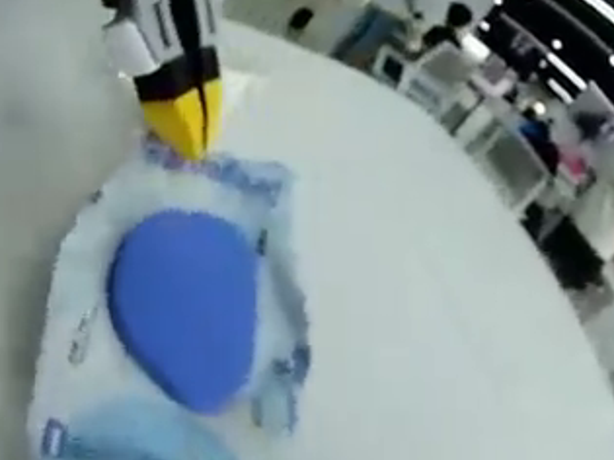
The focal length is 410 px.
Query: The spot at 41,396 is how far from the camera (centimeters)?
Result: 12.1 cm
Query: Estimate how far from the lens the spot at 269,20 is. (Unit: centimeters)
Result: 417.2 cm
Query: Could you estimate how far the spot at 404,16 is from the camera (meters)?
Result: 3.102 m
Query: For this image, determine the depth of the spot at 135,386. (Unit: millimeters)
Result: 149 mm
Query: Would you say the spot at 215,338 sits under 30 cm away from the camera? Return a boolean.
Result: true
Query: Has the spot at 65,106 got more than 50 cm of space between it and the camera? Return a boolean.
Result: false
